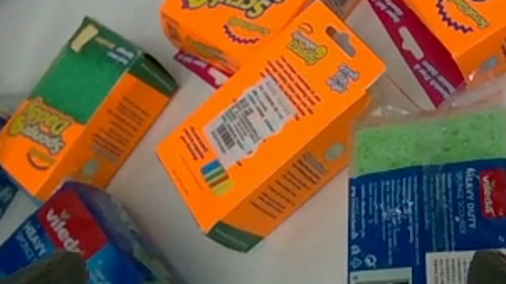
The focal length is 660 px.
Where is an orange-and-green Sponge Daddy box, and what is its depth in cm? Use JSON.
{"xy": [263, 143], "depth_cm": 35.8}
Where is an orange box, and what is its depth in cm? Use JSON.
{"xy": [226, 5], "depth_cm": 41.9}
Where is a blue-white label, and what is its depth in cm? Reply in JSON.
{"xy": [422, 220], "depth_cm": 28.4}
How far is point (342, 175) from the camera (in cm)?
38.4
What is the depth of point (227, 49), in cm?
40.5
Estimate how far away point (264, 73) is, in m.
0.375
